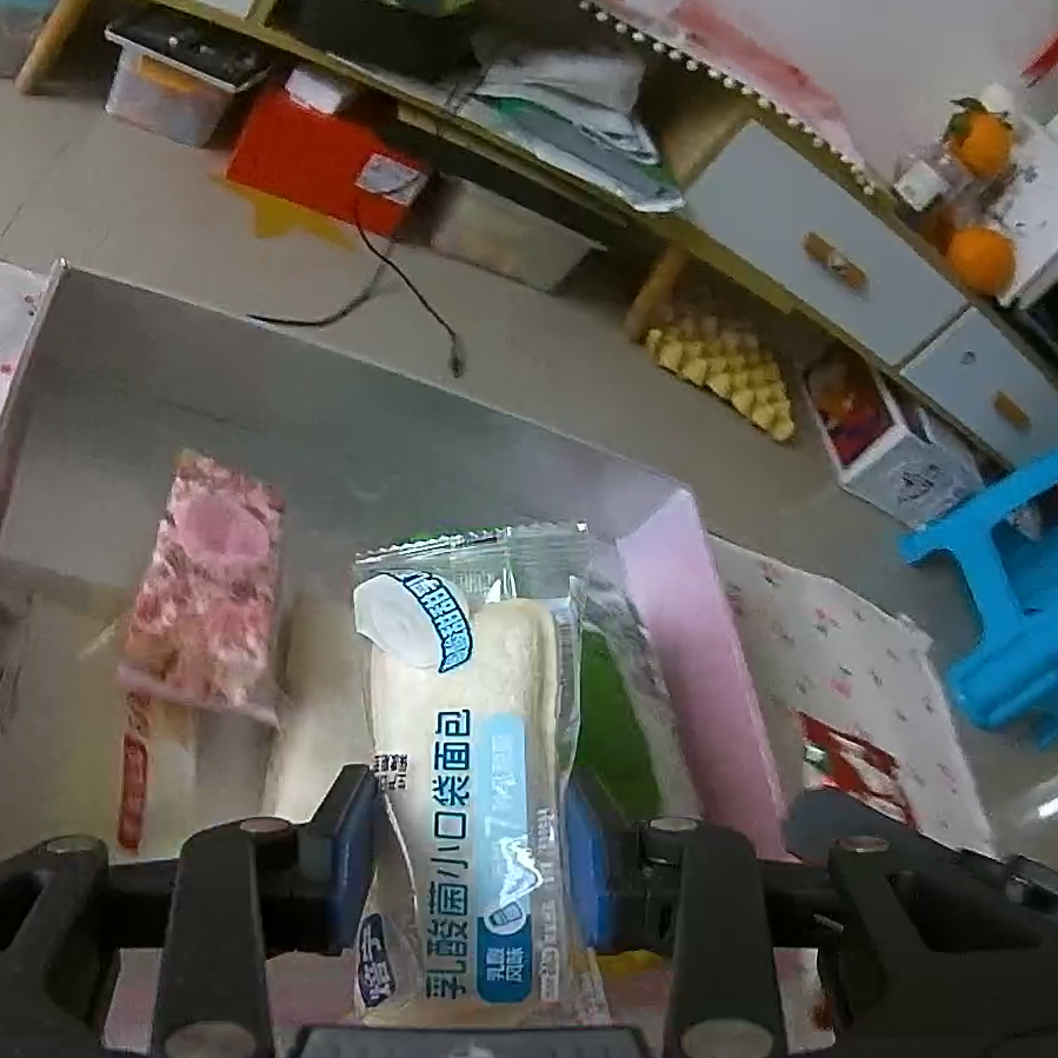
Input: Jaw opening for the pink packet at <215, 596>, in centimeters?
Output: 3.4 centimeters
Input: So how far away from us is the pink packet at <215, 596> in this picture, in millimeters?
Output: 207 millimeters
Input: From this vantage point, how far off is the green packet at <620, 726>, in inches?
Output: 8.6 inches
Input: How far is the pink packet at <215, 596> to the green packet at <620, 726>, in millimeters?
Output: 106 millimeters
